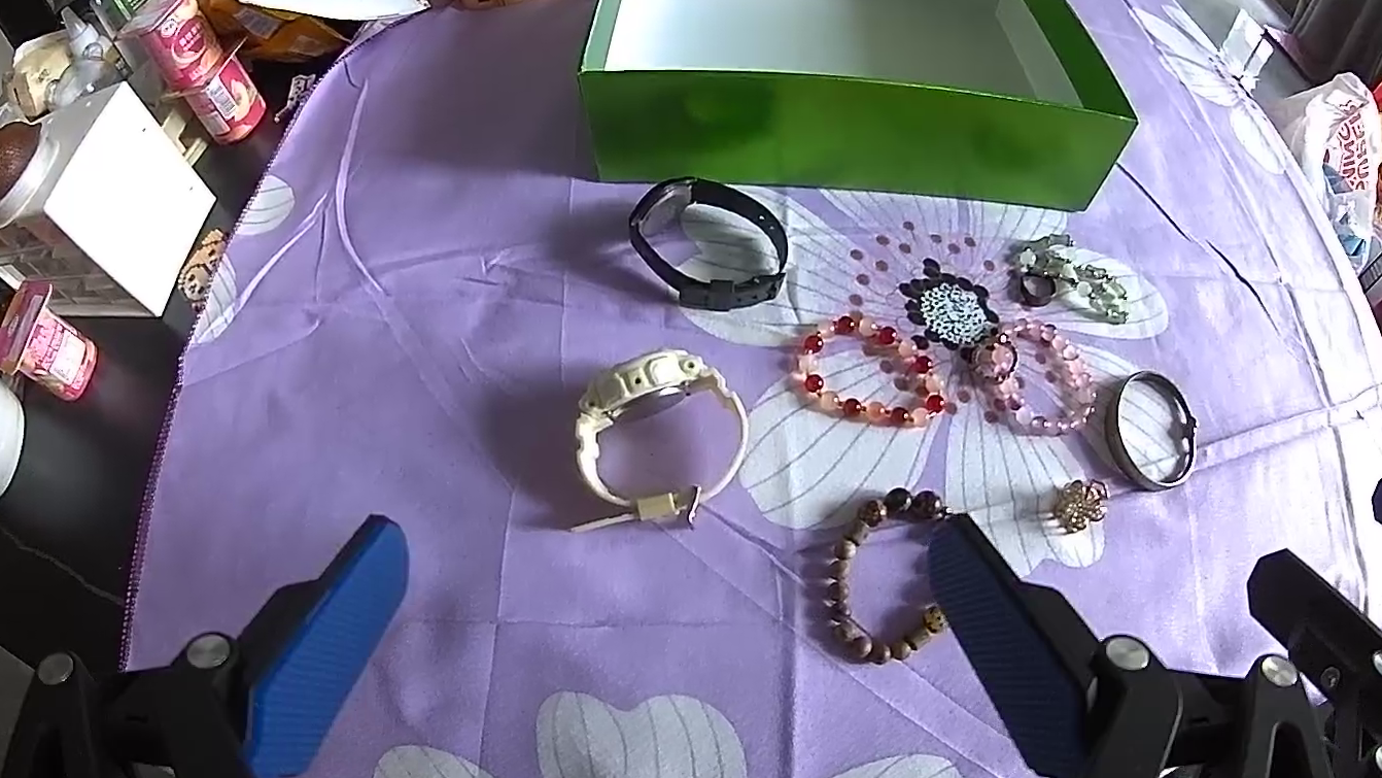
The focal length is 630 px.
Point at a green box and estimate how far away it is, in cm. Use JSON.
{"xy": [788, 44], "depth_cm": 37.0}
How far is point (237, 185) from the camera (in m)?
0.36
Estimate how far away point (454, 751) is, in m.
0.20
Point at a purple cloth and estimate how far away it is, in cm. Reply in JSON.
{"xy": [633, 710], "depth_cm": 20.1}
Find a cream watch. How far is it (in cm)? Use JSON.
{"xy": [645, 384], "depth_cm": 22.3}
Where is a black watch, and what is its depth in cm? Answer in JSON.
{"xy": [719, 296], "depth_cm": 26.6}
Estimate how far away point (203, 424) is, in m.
0.27
